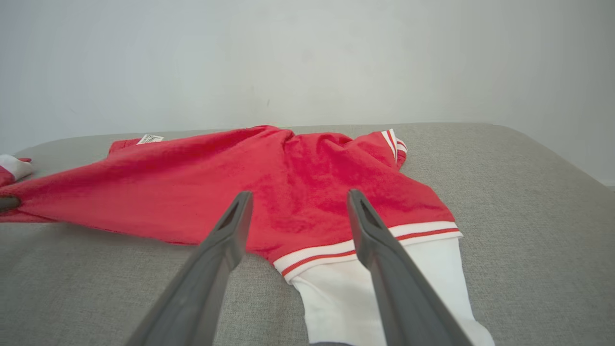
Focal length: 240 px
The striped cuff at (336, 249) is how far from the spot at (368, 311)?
~51 mm
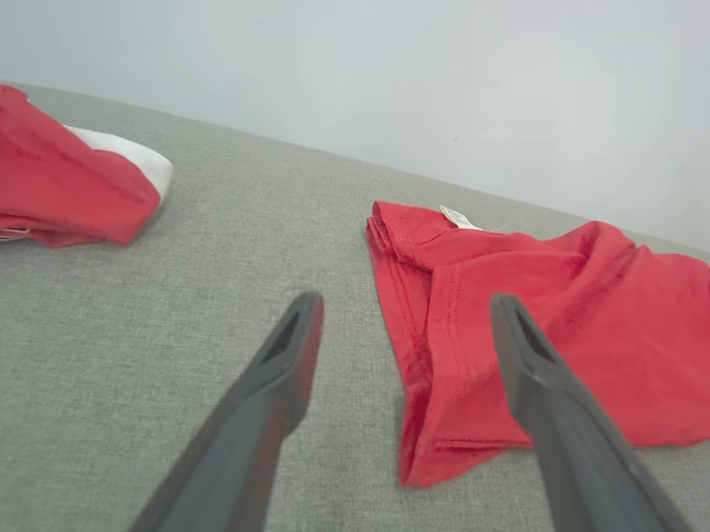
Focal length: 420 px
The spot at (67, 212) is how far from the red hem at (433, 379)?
~197 mm
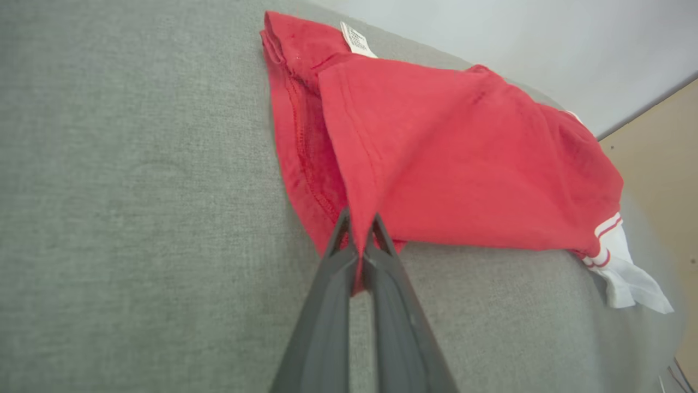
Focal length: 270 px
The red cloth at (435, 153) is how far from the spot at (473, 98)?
~87 mm
